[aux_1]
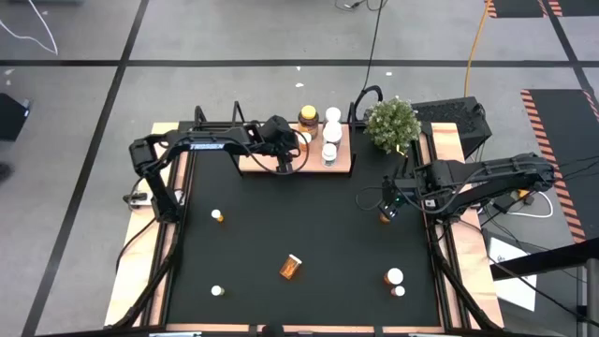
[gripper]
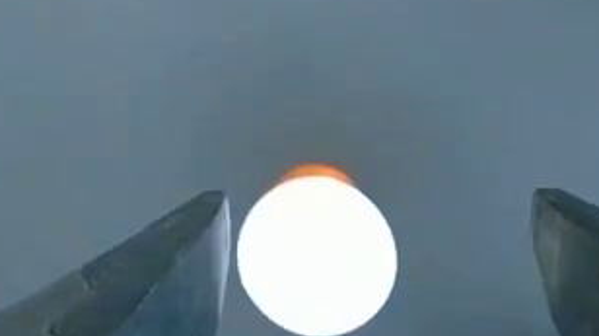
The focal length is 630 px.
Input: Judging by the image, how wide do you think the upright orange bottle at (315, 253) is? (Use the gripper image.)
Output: approximately 1.9 inches
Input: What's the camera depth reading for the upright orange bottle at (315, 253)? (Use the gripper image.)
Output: approximately 7.4 inches
